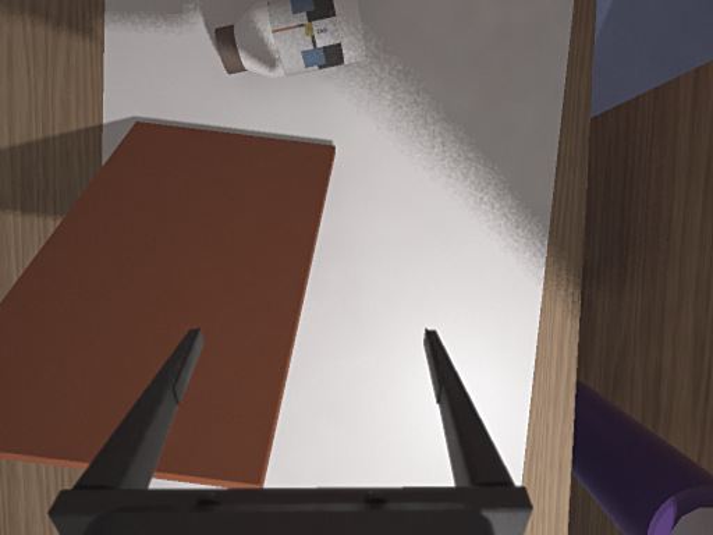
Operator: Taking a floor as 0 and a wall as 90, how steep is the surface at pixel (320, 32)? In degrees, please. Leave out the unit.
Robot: 26
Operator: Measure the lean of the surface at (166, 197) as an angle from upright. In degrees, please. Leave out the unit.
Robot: 44
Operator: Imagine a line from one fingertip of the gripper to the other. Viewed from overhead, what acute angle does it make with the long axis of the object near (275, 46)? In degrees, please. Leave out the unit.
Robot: 12
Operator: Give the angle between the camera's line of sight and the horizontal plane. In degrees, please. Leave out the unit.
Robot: 85
